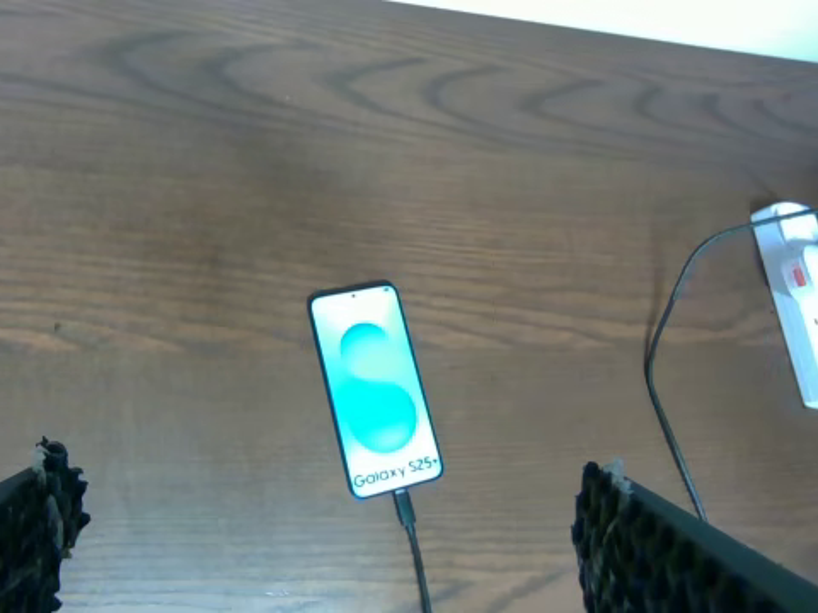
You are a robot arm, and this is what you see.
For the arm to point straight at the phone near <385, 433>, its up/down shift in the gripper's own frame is 20 cm down.
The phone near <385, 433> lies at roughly 42 cm from the camera.
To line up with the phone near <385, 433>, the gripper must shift right.
